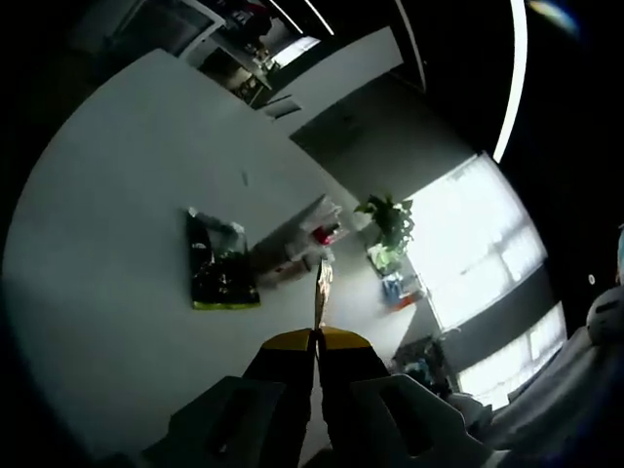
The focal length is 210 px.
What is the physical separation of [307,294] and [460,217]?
8.248 ft

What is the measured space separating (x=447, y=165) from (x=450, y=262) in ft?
4.22

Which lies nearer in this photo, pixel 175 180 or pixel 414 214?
pixel 175 180

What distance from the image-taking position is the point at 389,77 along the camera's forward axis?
2812mm

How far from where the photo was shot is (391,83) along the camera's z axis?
9.120 ft

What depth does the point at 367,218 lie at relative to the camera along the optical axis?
1616 millimetres

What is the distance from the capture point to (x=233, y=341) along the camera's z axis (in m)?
0.23

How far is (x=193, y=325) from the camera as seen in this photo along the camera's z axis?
0.20 m

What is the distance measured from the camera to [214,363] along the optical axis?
191 mm

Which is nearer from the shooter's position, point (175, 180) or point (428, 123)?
point (175, 180)

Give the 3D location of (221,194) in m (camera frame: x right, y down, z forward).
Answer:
(-0.183, -0.077, 0.368)

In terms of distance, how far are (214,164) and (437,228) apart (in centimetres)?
255.8

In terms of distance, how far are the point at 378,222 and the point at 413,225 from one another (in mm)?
230

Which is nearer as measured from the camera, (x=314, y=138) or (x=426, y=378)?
(x=426, y=378)

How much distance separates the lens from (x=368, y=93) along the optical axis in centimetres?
295.1

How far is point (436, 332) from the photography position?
6.480ft

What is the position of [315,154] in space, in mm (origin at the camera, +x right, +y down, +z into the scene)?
(-13, -1306, 3233)

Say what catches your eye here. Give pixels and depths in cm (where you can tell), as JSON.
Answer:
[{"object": "dark green flat sachet", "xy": [219, 270], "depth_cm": 27.5}, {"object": "potted plant", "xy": [391, 219], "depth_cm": 113.6}, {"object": "thin gold foil sachet", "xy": [322, 285]}]
